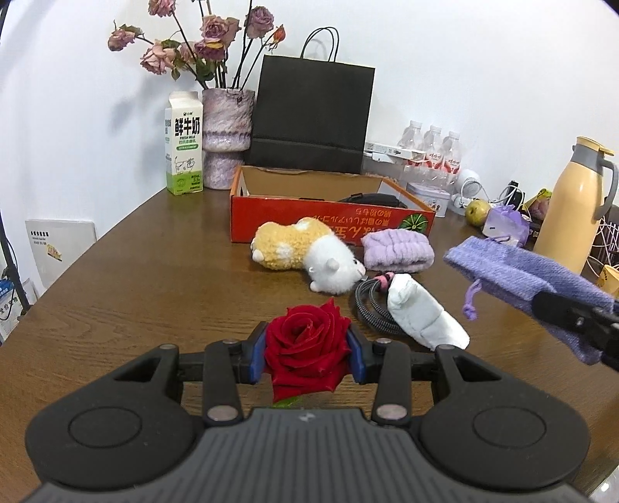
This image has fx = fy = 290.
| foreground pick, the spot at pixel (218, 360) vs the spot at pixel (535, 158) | The spot at pixel (218, 360). |
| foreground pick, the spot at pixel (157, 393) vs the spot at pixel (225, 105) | The spot at pixel (157, 393). |
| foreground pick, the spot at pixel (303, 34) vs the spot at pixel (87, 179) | The spot at pixel (303, 34). |
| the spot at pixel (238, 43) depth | 573 mm. |
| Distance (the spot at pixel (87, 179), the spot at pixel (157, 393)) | 974 mm. |
